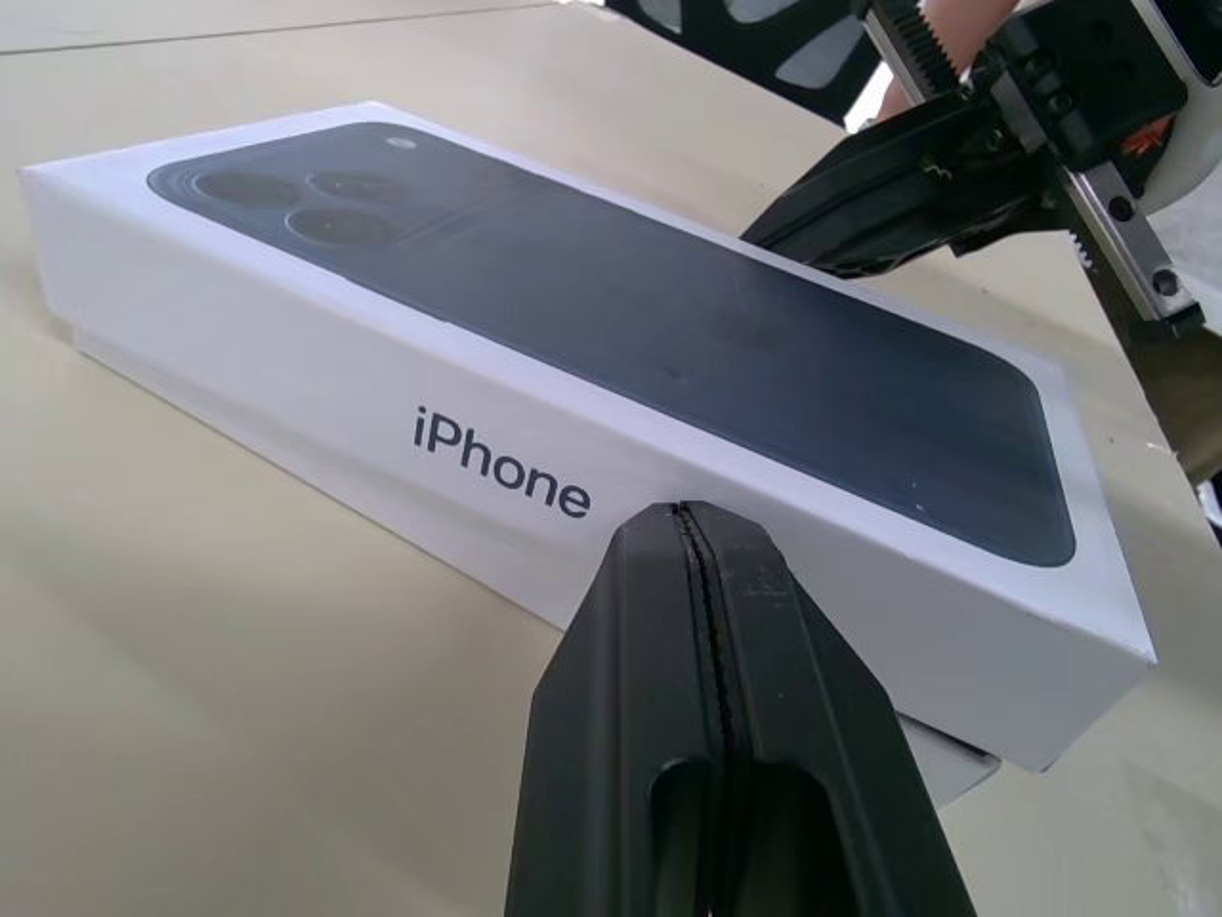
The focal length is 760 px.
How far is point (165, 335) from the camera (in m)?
0.121
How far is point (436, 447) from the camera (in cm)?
11.2
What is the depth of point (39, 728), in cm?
8.7
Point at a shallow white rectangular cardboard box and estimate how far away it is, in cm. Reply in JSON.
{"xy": [999, 650], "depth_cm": 9.8}
